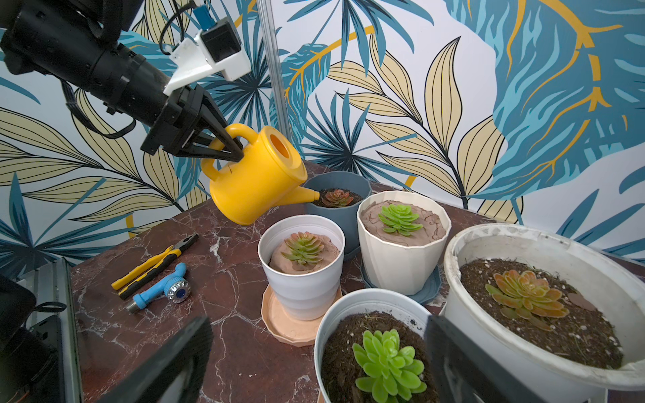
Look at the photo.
Lateral shift needed to align the end effector with the yellow watering can @ [258, 181]? -> Left by 8.4 centimetres.
Pick whichever of the reddish succulent @ [337, 197] and the blue-grey pot @ [349, 212] is closer to the fingertips. -> The blue-grey pot.
how far is the yellow watering can @ [258, 181] in front of gripper along the direction its pointing -> About 22.8 centimetres.
